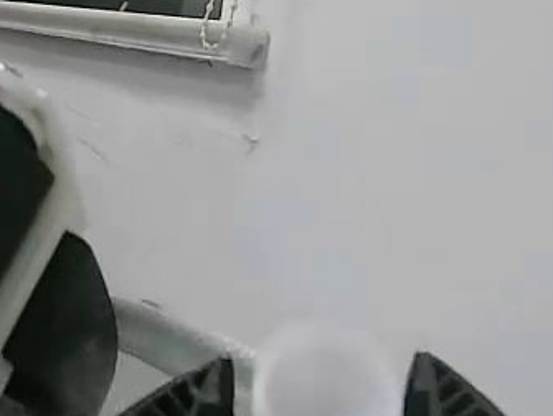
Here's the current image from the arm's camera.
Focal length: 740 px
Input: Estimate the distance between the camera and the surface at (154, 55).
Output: roughly 656 millimetres
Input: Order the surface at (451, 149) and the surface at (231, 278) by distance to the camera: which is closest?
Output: the surface at (451, 149)
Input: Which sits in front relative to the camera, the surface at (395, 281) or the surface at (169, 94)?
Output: the surface at (395, 281)
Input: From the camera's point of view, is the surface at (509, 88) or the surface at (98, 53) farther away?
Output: the surface at (98, 53)
